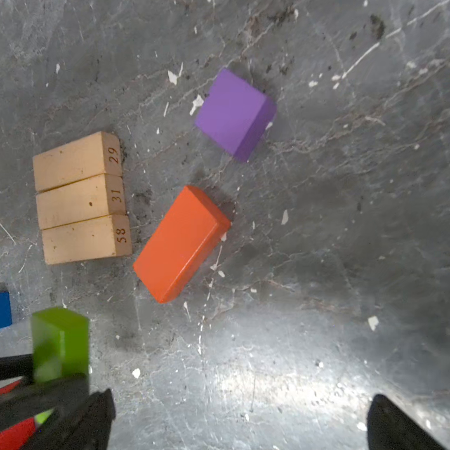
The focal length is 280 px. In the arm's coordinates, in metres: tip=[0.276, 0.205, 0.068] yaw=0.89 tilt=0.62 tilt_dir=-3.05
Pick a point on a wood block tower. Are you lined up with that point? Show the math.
Wood block tower: pixel (81, 197)
Spot straight below the gripper: (285, 347)
Offset right in the picture ≈ -0.133 m
Offset up in the picture ≈ 0.079 m
Picture right, in the arm's axes = (cos(yaw), sin(yaw)) = (cos(0.89), sin(0.89)) = (0.629, 0.777)
Picture up, in the arm's axes = (-sin(yaw), cos(yaw)) = (-0.777, 0.629)
Move = offset right × picture right + offset up × picture up = -0.133 × (0.629, 0.777) + 0.079 × (-0.777, 0.629) = (-0.145, -0.054) m
Target = tip + move = (0.276, 0.205) + (-0.145, -0.054) = (0.131, 0.151) m
Length of the move = √((-0.145)² + (-0.054)²) = 0.155 m
Lined up (within 0.02 m)? 0.155 ≥ 0.02, so no
